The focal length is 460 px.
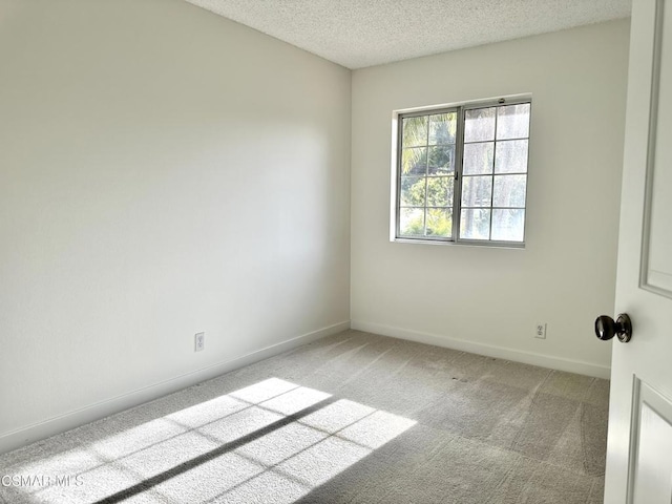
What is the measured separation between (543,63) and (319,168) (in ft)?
6.35

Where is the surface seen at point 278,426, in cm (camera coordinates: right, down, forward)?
(-32, 99, 260)

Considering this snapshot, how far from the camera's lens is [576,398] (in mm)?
3000

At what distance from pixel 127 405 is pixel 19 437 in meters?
0.57

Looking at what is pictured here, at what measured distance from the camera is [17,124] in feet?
7.32

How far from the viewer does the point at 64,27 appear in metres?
2.36

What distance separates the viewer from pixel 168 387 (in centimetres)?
302

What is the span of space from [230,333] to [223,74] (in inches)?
72.9

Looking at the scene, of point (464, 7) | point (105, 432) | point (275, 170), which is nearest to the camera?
point (105, 432)

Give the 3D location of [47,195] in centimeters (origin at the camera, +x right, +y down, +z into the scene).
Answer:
(-147, -29, 236)

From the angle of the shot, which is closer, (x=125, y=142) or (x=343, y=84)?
(x=125, y=142)

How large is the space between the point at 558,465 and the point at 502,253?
1.81 metres

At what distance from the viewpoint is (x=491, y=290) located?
12.4 feet

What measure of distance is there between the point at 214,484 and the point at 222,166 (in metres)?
2.05

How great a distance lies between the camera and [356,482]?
2086 millimetres

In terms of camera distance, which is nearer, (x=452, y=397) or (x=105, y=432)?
(x=105, y=432)

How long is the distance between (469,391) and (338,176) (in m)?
2.23

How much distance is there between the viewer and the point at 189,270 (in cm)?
309

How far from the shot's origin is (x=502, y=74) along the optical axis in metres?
3.59

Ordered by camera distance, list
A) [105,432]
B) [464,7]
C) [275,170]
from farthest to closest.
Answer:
[275,170] > [464,7] > [105,432]

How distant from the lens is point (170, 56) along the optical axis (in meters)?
2.87

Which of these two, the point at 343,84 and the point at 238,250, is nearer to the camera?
the point at 238,250

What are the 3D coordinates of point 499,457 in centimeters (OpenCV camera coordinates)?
(82, 103, 230)
